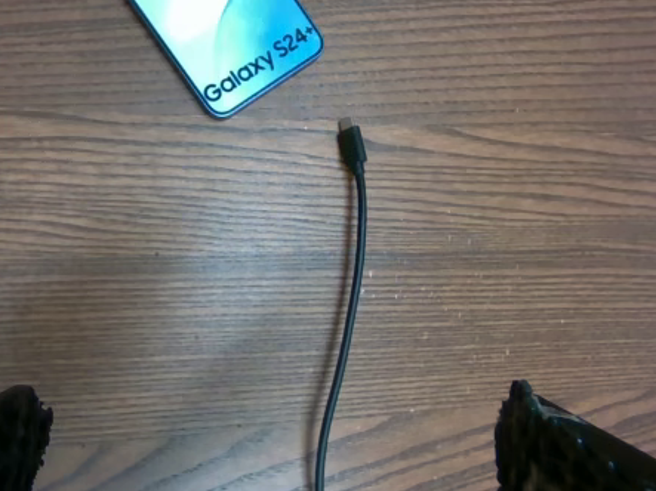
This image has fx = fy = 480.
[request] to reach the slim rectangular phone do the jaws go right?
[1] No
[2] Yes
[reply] [1] No
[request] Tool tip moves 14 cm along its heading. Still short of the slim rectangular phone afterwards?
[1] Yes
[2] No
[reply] [1] Yes
